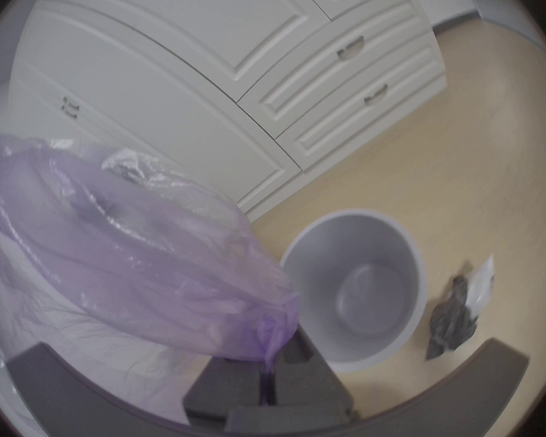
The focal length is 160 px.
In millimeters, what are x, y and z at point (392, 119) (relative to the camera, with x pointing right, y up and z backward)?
(485, 388, -506)

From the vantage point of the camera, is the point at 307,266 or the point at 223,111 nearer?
the point at 307,266

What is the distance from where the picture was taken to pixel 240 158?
0.598m

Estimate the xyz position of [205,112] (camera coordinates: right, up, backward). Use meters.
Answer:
(-0.220, 0.349, -0.452)

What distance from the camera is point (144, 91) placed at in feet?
1.154

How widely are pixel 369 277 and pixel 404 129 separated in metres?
0.563

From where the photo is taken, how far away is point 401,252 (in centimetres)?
20.2

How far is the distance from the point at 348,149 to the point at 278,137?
297 millimetres

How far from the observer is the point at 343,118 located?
504mm

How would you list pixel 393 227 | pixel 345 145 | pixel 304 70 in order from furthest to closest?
pixel 345 145 > pixel 304 70 > pixel 393 227

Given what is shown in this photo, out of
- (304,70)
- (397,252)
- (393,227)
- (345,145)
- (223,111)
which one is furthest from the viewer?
(345,145)

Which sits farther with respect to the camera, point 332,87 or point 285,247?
point 285,247

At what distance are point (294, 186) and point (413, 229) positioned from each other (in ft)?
1.639

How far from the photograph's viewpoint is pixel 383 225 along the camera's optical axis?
210 millimetres

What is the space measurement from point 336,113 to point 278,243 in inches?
21.26

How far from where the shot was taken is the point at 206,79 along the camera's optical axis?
0.375m

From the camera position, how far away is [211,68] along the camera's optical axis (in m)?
0.353

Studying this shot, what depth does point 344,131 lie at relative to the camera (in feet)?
1.770

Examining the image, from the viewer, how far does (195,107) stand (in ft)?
1.424

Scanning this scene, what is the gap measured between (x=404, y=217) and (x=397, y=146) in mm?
290

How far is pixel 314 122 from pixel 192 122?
42.0cm

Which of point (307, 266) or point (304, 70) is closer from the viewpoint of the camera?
point (307, 266)

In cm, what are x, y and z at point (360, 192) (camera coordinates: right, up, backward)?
(30.0, 8.6, -52.0)
